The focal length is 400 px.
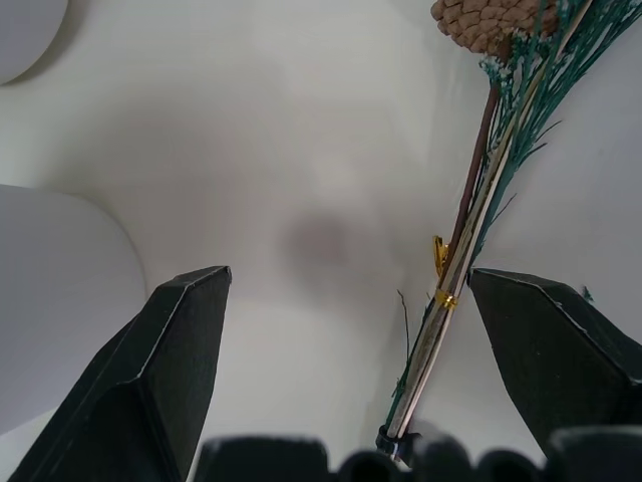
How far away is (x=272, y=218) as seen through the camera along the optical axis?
0.443 feet

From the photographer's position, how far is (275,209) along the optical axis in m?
0.14

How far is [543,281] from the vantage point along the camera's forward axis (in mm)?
79

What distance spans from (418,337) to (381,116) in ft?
0.23

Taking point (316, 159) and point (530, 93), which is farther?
point (316, 159)

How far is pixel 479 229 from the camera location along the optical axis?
0.11m

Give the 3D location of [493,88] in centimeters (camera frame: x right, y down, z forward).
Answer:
(4.9, -4.2, 10.9)

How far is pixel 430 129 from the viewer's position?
0.12 meters

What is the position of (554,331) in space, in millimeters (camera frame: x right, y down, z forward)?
(43, 17, 71)

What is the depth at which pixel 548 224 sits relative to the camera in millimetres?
109

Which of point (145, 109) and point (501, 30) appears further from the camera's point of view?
point (145, 109)

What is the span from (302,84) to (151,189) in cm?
6.9

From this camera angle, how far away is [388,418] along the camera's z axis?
12.4 centimetres

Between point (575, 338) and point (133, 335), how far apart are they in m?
0.07

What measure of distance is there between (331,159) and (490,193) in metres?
0.05

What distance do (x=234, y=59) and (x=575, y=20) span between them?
0.10 meters

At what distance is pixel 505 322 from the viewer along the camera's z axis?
0.289ft

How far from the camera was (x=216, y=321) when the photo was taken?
0.09 meters

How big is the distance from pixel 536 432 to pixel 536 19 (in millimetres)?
95

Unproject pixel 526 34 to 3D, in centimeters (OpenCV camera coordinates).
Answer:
(5.3, -5.2, 9.9)

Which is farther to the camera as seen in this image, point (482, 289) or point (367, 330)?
point (367, 330)
